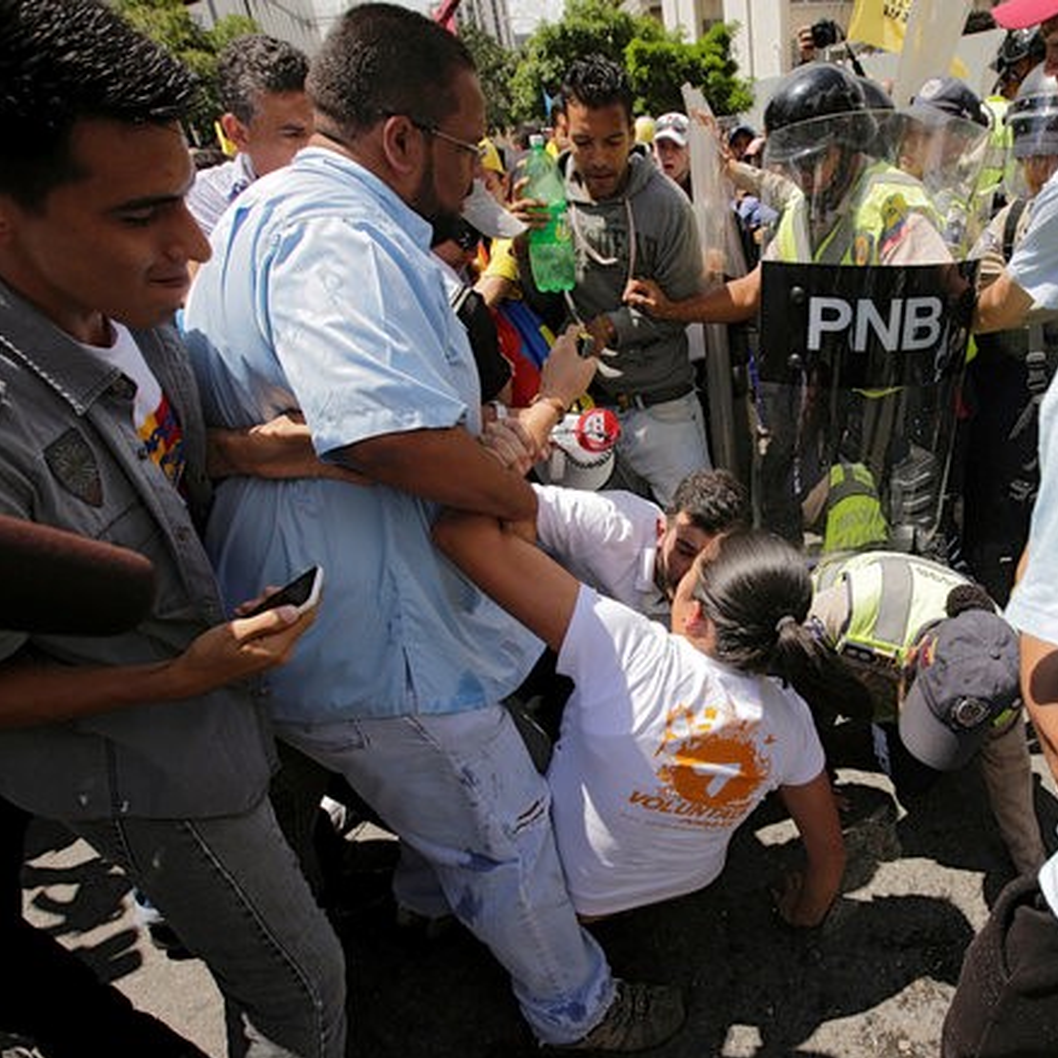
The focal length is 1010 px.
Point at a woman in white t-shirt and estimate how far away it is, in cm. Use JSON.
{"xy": [675, 718], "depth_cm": 162.3}
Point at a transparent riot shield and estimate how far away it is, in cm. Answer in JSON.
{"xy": [856, 349], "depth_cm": 207.7}
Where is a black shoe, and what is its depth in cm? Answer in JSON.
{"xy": [634, 1020], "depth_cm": 176.7}
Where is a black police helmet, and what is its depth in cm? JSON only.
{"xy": [822, 102], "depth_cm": 274.3}
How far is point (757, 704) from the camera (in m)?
1.683
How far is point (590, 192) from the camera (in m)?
2.722
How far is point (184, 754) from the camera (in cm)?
130.0
